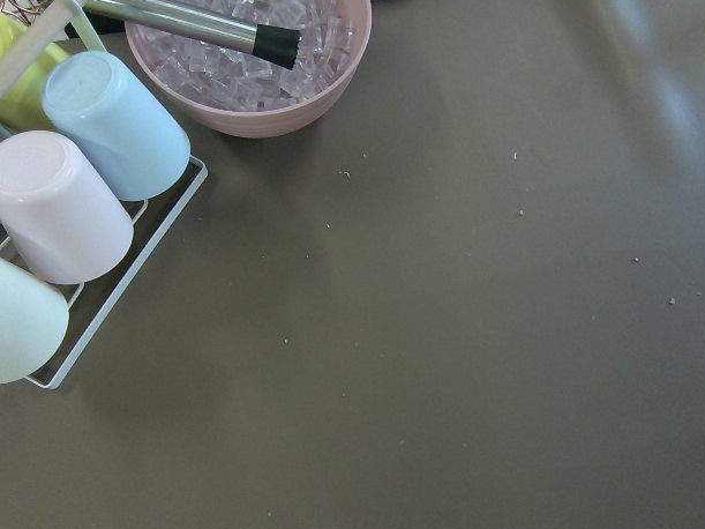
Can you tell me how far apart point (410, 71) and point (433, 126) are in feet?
0.217

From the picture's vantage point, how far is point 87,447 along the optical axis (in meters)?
0.417

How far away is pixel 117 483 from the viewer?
0.410 metres

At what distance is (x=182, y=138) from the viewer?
40.0 cm

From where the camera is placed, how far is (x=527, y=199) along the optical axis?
508 millimetres

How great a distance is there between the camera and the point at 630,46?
57.1 centimetres

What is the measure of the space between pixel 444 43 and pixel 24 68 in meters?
0.388

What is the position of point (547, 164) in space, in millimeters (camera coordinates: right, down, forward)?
(188, -97, 521)

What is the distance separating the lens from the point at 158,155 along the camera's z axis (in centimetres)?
37.8

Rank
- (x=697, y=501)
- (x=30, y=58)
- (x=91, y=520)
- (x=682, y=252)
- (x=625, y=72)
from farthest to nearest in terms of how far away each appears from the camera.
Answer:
(x=625, y=72) > (x=682, y=252) > (x=697, y=501) > (x=91, y=520) > (x=30, y=58)

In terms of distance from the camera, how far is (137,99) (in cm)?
35.1

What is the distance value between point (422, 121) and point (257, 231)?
19.4cm

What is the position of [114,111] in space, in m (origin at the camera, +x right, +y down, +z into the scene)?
(-0.150, -0.097, 0.340)

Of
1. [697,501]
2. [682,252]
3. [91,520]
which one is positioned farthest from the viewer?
[682,252]

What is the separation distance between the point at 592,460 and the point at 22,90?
0.508 meters

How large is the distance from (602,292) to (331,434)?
0.272 meters

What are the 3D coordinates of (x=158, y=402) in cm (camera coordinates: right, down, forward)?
(-15.6, 11.1, 43.0)

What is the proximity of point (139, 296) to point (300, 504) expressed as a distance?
216 millimetres

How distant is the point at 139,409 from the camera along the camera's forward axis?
428 millimetres

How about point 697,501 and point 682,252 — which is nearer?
point 697,501

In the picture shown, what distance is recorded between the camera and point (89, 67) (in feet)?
1.127

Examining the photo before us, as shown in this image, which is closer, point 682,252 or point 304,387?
point 304,387

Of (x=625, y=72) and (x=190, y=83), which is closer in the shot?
(x=190, y=83)
